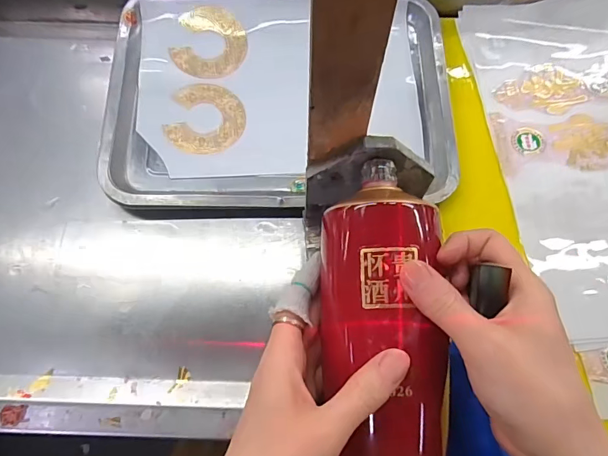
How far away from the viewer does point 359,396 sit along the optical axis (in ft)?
0.723

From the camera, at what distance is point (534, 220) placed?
396 millimetres

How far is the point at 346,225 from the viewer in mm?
275

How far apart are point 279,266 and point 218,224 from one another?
0.239ft

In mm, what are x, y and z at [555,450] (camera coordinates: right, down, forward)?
(119, 105, 194)

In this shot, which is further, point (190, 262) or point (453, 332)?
point (190, 262)

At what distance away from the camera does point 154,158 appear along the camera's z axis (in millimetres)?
422

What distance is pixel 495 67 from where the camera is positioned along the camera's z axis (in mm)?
466

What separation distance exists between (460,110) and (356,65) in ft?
0.906

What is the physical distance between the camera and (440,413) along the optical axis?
25.3 centimetres

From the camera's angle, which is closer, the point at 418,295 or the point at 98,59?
the point at 418,295

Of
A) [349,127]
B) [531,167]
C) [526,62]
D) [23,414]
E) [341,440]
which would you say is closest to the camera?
[341,440]

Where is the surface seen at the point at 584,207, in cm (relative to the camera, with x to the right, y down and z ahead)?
(27.2, -2.0, 39.9)

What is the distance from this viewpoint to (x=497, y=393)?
205mm

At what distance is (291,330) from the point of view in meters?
0.254

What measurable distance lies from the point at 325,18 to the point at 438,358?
20.0 centimetres

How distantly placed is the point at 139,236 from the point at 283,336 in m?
0.212

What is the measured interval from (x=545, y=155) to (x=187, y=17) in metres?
0.411

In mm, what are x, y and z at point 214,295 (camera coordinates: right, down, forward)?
(-82, 62, 376)

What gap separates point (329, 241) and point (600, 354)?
26.6 centimetres

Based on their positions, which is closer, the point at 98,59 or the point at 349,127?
the point at 349,127

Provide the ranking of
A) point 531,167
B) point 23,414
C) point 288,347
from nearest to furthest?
point 288,347
point 23,414
point 531,167

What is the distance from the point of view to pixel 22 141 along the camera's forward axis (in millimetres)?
439
